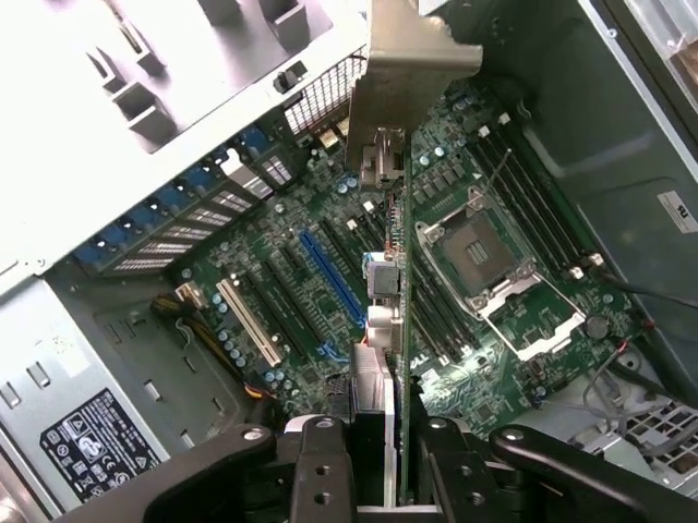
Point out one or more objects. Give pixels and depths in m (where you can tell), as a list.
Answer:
- CPU socket [478, 252]: 0.376 m
- motherboard [273, 252]: 0.378 m
- gpu [400, 327]

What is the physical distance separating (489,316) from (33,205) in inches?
16.80

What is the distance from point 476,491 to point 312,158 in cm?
33.2

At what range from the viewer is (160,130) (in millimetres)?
378

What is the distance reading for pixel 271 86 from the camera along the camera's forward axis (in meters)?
0.227

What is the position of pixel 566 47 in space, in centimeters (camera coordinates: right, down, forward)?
(13.2, -13.3, 25.7)

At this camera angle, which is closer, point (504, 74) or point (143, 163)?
point (143, 163)

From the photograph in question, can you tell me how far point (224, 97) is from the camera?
0.390 metres

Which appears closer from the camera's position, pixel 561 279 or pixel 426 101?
pixel 426 101

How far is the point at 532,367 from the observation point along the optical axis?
0.368 m

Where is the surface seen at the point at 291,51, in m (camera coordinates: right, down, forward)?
(-0.051, -0.197, 0.390)

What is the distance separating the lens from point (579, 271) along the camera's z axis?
35.8cm

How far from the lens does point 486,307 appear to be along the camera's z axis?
0.365 metres

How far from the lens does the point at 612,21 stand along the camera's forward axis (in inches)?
8.85

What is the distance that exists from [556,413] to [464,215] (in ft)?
0.656

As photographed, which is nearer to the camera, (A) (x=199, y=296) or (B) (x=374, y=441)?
(B) (x=374, y=441)

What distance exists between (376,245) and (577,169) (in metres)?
0.172

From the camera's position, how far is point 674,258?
299 millimetres
